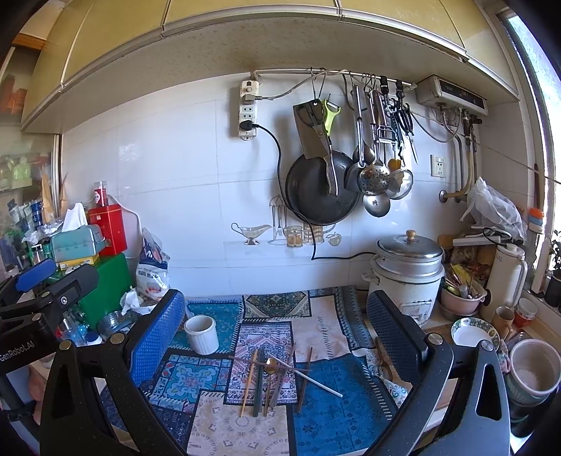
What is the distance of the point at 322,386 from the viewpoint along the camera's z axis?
41.2cm

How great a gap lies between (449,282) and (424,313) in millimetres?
183

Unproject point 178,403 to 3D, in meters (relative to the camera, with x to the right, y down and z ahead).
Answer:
(-0.224, 0.405, 0.352)

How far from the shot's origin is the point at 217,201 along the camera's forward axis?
2.283 ft

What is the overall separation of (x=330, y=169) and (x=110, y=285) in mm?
816

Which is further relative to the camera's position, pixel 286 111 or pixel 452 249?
pixel 452 249

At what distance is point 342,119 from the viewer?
0.620 meters

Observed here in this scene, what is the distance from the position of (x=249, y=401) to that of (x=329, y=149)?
0.675m

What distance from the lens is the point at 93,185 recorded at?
67.0 centimetres

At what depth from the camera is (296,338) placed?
60.4 centimetres

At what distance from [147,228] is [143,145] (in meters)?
0.311

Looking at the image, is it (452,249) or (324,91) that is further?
(452,249)

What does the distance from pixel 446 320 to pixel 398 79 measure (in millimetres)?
880

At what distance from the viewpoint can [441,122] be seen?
0.586 m

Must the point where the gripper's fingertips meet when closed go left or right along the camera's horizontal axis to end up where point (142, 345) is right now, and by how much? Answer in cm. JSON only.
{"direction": "left", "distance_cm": 5.4}

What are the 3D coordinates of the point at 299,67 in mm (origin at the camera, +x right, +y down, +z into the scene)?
(83, -530, 550)

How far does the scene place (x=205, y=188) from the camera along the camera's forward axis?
2.246 feet

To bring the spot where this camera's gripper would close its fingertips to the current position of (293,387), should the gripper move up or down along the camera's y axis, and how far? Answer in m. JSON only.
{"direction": "down", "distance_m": 0.338}

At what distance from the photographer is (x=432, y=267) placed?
487 mm

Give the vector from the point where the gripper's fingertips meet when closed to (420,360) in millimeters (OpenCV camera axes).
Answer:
(55, 13, -71)

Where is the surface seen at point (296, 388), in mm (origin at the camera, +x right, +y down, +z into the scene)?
(53, 377, 422)

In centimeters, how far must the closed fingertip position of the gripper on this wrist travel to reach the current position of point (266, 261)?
62.1

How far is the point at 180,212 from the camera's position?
70.4 cm

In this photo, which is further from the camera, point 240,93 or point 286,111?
point 286,111

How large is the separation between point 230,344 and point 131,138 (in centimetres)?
80.5
